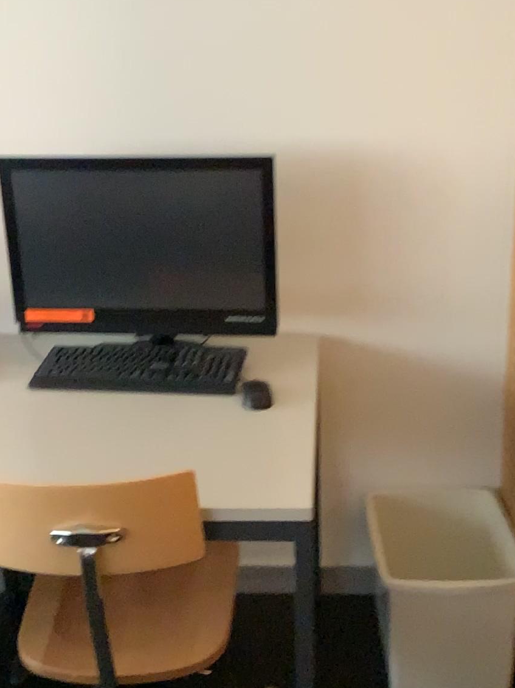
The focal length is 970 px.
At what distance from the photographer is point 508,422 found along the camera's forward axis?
7.76ft

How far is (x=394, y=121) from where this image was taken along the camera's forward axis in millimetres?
2132

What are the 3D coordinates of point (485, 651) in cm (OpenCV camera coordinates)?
(50, 67, 216)

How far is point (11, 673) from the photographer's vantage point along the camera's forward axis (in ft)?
7.51

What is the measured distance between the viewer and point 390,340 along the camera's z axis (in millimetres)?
2332

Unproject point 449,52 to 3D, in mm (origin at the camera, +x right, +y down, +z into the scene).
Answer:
(415, -629, 2071)

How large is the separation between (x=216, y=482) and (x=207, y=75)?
951mm

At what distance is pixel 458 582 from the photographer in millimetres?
2112

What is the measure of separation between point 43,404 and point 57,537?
17.7 inches

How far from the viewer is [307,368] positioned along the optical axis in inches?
80.7

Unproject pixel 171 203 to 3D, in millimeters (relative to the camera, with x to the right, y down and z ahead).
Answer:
(-178, -289, 1995)

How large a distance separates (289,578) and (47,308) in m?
0.84

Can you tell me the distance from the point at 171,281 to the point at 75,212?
9.7 inches

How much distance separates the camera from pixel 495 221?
2.20 metres

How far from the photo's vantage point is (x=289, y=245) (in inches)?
88.9

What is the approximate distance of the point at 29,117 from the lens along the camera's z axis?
2.19 metres
